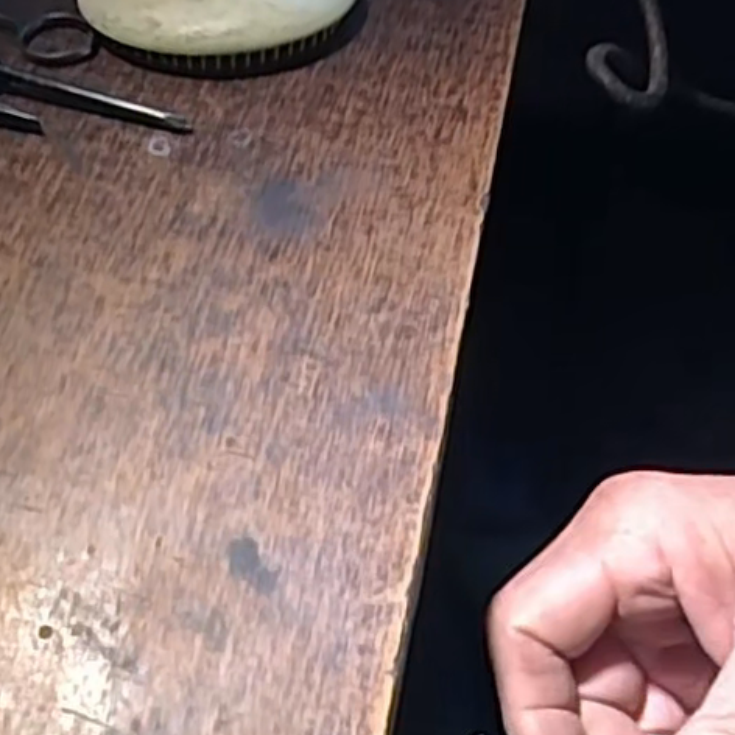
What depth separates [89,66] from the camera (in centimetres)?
30.1

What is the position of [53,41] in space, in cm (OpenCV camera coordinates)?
(-10.7, -11.2, 30.9)

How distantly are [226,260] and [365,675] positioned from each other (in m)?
0.115

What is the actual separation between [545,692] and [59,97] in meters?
0.221

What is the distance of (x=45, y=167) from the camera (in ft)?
0.893

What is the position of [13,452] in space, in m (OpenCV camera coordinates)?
(-0.085, 0.020, 0.218)

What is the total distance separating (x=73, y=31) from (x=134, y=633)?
0.701 feet

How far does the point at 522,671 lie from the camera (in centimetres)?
24.1

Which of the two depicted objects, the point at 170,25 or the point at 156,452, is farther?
the point at 170,25

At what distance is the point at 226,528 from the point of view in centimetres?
20.9

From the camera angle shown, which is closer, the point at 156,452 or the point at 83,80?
the point at 156,452

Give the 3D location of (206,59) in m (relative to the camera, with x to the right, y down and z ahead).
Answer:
(-0.052, -0.098, 0.293)

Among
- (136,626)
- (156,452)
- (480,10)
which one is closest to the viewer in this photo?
(136,626)

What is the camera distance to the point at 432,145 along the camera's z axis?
11.12 inches

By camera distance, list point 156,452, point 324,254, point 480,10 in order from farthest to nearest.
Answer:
point 480,10, point 324,254, point 156,452

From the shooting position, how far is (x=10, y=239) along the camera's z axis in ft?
0.840

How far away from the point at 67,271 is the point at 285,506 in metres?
0.093

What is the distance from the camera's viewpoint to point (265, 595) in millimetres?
201

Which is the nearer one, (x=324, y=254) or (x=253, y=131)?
(x=324, y=254)

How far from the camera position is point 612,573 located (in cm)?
23.8

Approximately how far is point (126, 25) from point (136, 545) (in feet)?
0.574

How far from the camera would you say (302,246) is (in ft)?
0.847

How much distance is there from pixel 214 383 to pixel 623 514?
0.106 metres
